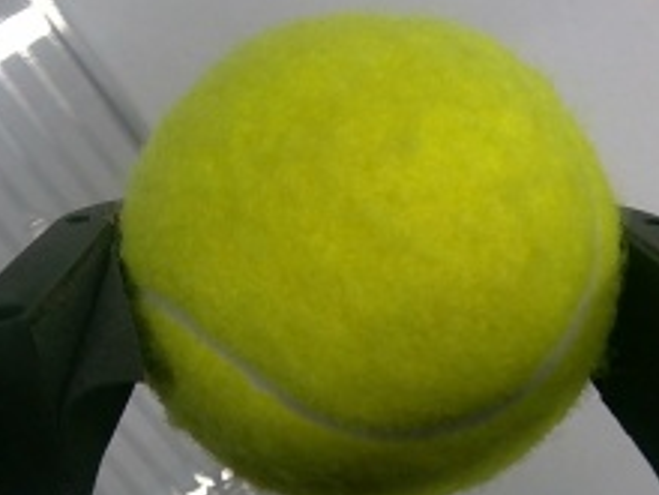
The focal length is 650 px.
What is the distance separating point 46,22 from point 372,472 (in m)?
0.193

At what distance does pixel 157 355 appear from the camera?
0.072 m

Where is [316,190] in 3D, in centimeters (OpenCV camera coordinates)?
(-0.1, -0.5, 6.1)

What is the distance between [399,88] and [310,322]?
24 millimetres

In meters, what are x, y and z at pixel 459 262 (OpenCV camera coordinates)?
(0.012, 0.001, 0.059)

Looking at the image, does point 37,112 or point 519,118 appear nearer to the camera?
point 519,118

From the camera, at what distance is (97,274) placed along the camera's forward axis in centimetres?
8.3

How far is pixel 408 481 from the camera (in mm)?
67

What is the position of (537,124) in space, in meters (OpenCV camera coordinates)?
(0.021, -0.012, 0.066)

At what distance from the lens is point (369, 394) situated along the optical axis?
6.1 centimetres

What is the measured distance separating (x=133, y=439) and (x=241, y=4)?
0.486ft

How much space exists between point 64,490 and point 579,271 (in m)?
0.062

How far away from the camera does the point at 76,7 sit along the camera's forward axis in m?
0.207

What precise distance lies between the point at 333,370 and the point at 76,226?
0.049 m

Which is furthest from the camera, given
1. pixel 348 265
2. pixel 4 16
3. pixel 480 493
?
pixel 480 493

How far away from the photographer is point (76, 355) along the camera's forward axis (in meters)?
0.076

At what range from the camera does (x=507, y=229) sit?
0.199 feet

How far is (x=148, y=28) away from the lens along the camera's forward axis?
0.210 m

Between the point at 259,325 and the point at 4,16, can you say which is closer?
the point at 259,325

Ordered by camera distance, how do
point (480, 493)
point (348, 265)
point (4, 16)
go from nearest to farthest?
point (348, 265), point (4, 16), point (480, 493)

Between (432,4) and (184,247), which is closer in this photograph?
(184,247)

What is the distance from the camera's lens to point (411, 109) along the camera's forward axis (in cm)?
6.3
